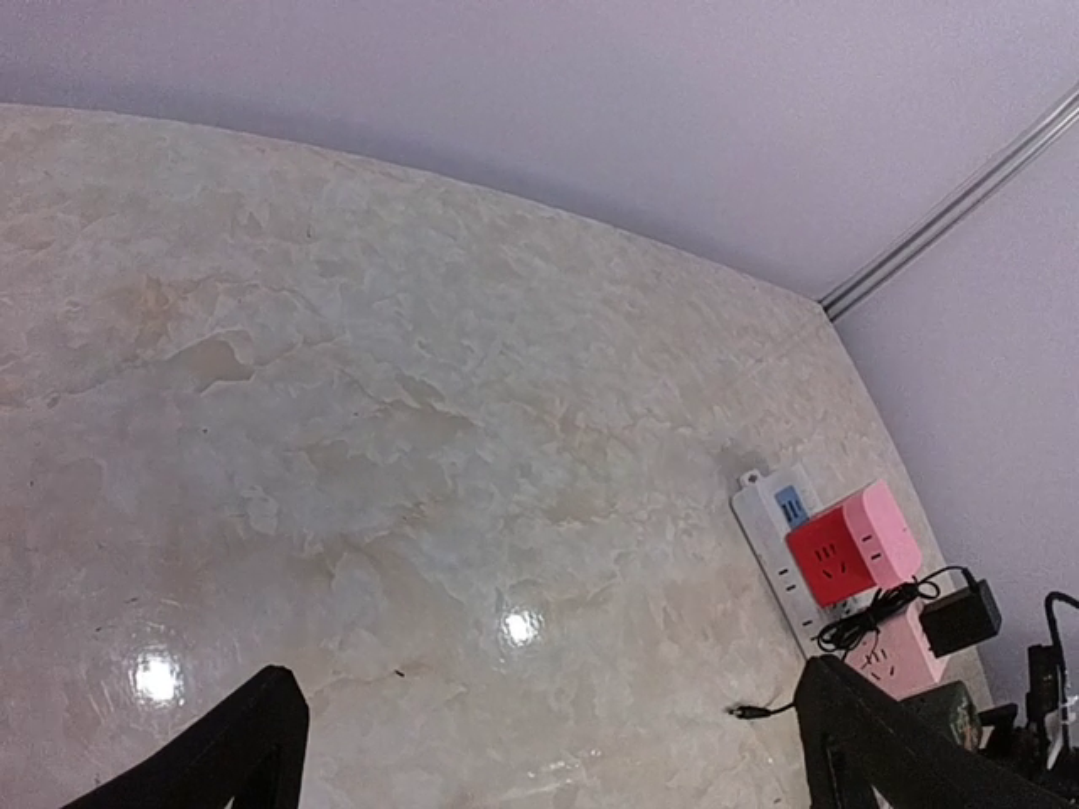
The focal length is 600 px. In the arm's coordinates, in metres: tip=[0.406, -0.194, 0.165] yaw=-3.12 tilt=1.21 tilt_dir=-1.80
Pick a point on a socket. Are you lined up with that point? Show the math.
Socket: pixel (764, 521)
Going straight down, the gripper lands at: (331, 749)
Error right in the picture ≈ 0.278 m
Error up in the picture ≈ 0.167 m
Picture right, in the arm's axes = (cos(yaw), sin(yaw)) = (cos(-3.12), sin(-3.12)) = (-1.000, -0.022)
Picture up, in the arm's axes = (-sin(yaw), cos(yaw)) = (0.022, -1.000)
Move = error right × picture right + error up × picture up = 0.278 × (-1.000, -0.022) + 0.167 × (0.022, -1.000) = (-0.274, -0.173) m
Target = tip + move = (0.406, -0.194) + (-0.274, -0.173) = (0.132, -0.367) m
Distance to move = √((-0.274)² + (-0.173)²) = 0.324 m
Lined up (within 0.02 m)? 0.324 ≥ 0.02, so no
